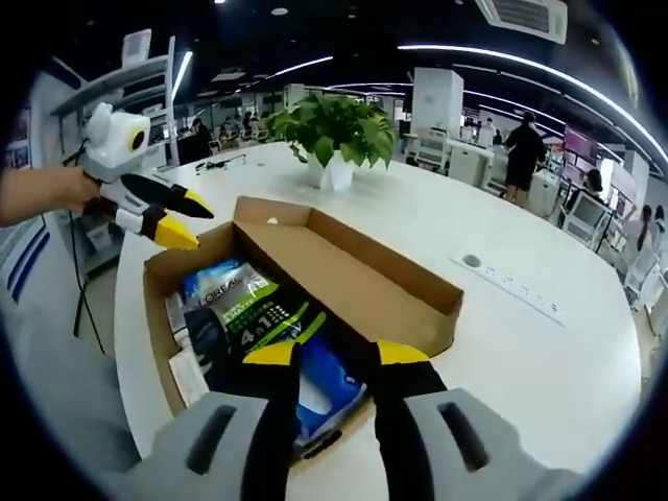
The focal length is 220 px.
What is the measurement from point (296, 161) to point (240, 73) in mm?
6132

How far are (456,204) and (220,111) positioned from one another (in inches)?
273.55

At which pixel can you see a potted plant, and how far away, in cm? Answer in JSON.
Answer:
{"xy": [334, 136], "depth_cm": 51.6}

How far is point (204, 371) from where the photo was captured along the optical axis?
14.3 cm

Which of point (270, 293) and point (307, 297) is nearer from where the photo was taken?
point (307, 297)

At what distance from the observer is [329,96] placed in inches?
17.65

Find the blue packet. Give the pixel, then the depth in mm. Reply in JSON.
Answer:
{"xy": [329, 386], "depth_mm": 148}

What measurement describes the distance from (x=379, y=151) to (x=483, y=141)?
17.119 feet

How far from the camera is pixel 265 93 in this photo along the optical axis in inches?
210.05

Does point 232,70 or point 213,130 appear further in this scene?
point 213,130

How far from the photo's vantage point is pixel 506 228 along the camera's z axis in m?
0.492

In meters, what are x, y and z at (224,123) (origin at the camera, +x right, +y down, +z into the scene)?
(-3.223, -3.633, 5.164)

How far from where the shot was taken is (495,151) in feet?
6.971

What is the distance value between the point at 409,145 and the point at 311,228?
11.841 feet

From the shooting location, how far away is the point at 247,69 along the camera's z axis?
4.218 metres

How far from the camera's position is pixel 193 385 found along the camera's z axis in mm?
125

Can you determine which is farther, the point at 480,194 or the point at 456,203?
the point at 480,194

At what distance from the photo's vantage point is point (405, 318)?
0.682 ft

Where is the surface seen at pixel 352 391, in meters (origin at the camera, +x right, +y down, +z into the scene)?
(0.014, 0.114, 0.145)
